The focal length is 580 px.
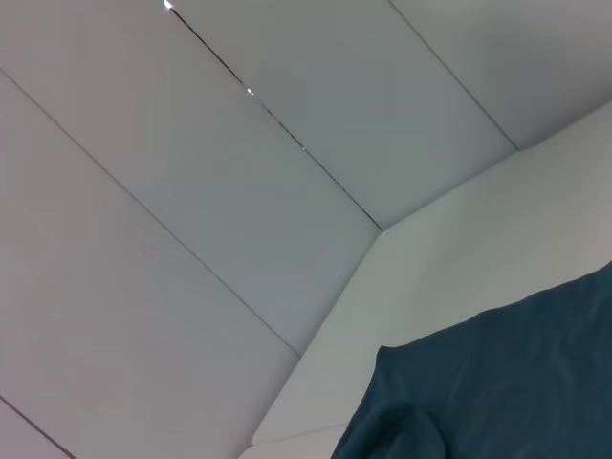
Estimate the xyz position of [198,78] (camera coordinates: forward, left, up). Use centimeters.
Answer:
(126.3, 24.5, 33.3)

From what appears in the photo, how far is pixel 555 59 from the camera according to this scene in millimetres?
933

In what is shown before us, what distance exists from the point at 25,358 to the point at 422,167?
31.56 inches

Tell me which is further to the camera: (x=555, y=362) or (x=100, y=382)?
(x=100, y=382)

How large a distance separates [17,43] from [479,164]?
0.884 meters

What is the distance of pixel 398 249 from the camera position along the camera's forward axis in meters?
1.169

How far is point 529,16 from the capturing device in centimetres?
91.5

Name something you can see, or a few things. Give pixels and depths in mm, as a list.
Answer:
- shirt (516, 383): 546 mm

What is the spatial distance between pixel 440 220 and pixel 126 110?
0.645 meters

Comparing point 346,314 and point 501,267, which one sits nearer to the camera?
point 501,267

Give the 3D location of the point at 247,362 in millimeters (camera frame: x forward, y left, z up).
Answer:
(1067, 118, -240)

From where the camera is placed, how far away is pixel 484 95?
103.6 centimetres

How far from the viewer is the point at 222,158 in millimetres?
1230

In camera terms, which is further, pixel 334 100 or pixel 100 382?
pixel 334 100

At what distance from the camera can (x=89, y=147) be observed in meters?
1.075

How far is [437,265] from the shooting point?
933 mm

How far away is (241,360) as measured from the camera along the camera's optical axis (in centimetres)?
106.3

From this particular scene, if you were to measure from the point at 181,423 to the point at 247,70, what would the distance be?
0.761m
